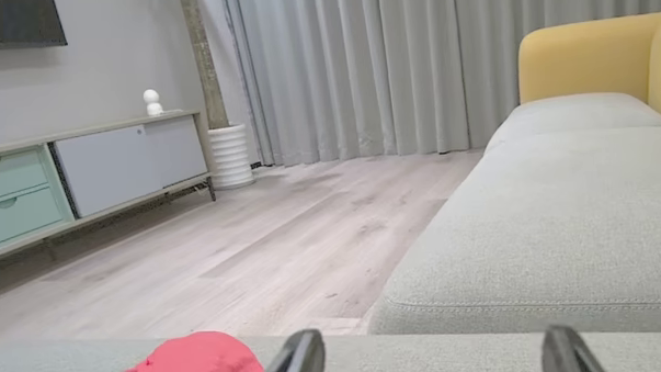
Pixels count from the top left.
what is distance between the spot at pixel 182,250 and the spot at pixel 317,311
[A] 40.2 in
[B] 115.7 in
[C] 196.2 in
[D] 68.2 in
A
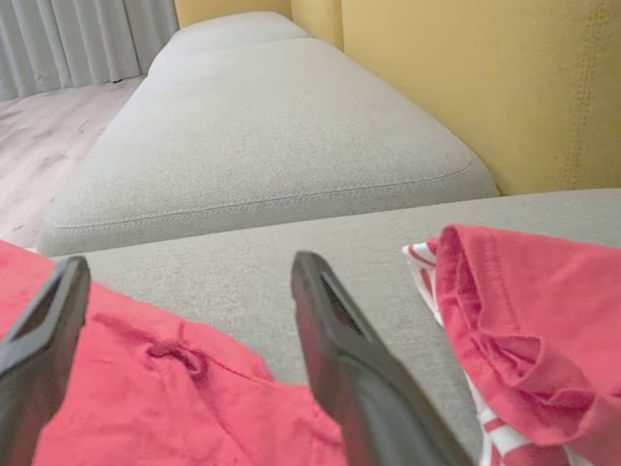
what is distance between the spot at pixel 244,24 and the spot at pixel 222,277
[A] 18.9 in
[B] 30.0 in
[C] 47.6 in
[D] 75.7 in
D
